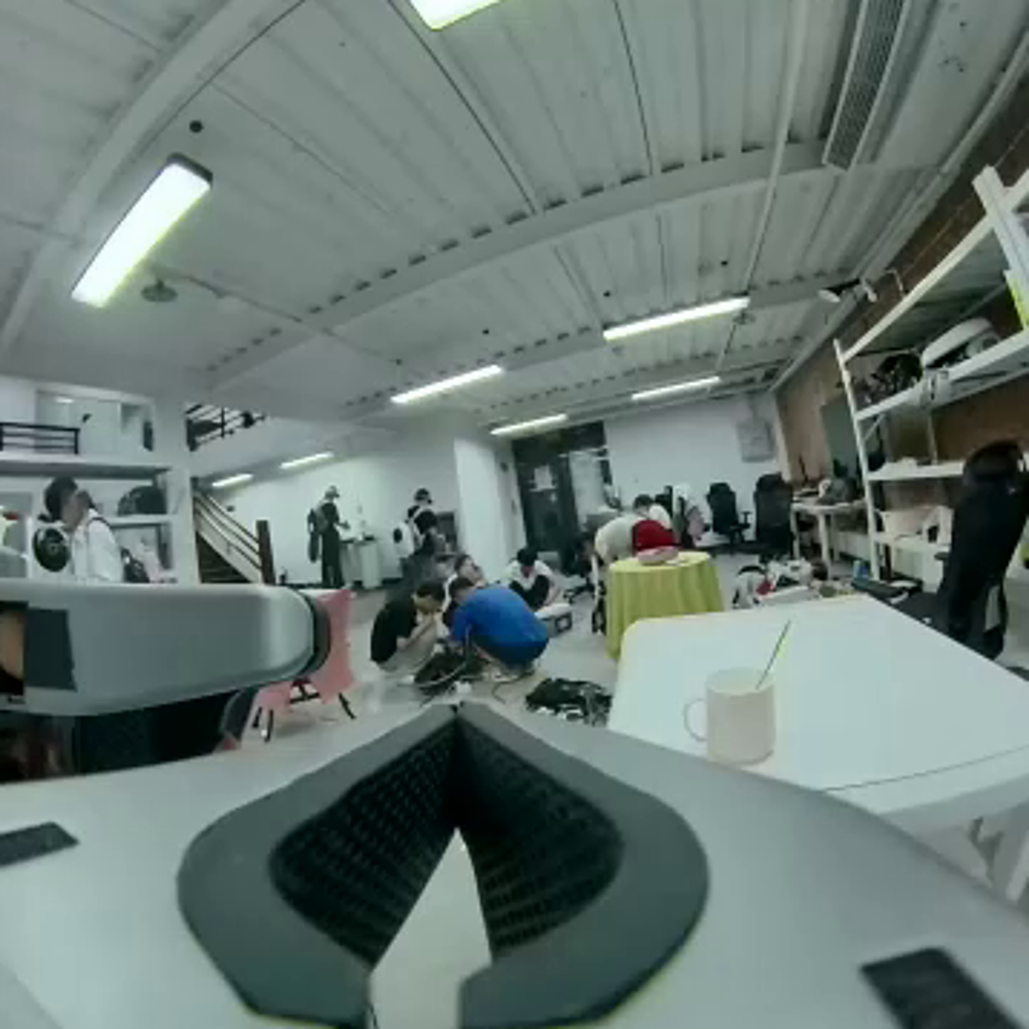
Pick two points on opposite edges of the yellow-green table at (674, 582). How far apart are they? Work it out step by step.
Real size ≈ 68.7 cm
Opposite edges: (606, 614), (714, 565)
Size in the image = √((714 − 606)² + (614 − 565)²) = 119 px
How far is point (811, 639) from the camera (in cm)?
72.8
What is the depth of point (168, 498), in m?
3.495
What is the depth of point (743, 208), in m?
2.416
